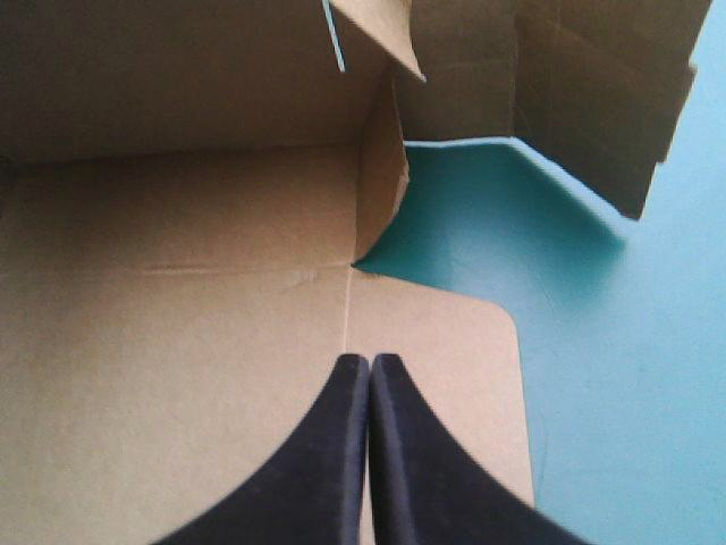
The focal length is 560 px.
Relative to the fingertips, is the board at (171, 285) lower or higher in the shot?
higher
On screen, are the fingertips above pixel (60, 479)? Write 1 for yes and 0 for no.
1
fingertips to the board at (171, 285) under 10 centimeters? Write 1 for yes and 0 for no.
0
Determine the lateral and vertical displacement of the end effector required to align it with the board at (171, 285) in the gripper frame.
left 12.3 centimeters, then down 7.7 centimeters
